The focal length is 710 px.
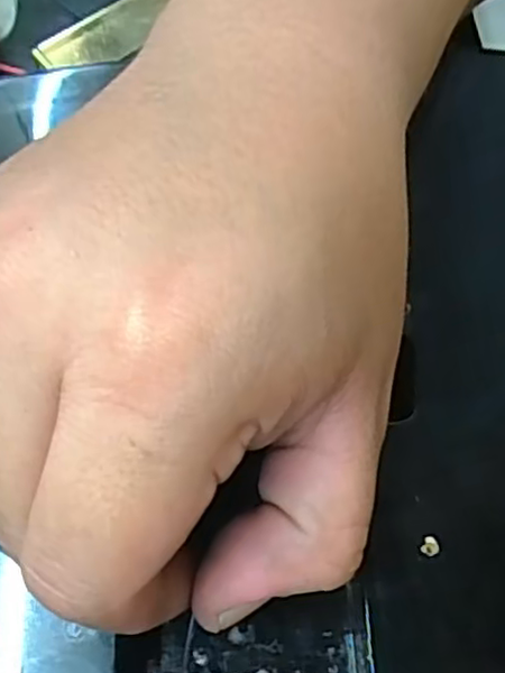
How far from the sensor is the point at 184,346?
106mm

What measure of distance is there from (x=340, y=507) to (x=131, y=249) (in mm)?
67

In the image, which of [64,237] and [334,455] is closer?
[64,237]

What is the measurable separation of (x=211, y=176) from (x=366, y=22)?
70mm

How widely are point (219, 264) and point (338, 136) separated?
0.05 metres

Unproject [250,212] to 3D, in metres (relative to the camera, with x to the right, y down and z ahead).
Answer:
(-0.001, -0.019, 0.122)

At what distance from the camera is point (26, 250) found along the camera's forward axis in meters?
0.12

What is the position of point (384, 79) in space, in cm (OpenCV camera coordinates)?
(2.8, -5.4, 16.9)

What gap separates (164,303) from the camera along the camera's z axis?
0.353 ft

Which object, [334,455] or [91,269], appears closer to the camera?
[91,269]

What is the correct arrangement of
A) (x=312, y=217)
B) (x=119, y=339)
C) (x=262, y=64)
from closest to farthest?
(x=119, y=339)
(x=312, y=217)
(x=262, y=64)

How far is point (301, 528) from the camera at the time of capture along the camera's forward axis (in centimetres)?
14.1

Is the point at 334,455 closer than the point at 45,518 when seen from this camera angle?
No

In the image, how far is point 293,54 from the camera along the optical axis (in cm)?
15.8

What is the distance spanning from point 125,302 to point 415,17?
0.11m

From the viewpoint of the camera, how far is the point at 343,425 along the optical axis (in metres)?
0.14

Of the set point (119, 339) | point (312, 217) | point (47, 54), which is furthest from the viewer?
point (47, 54)

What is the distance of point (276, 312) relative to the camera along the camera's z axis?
0.377ft

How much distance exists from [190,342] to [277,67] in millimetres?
73

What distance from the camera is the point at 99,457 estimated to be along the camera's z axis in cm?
10.8

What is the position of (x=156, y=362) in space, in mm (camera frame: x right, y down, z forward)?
(-14, 4, 105)

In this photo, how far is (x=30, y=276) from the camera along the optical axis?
0.371ft
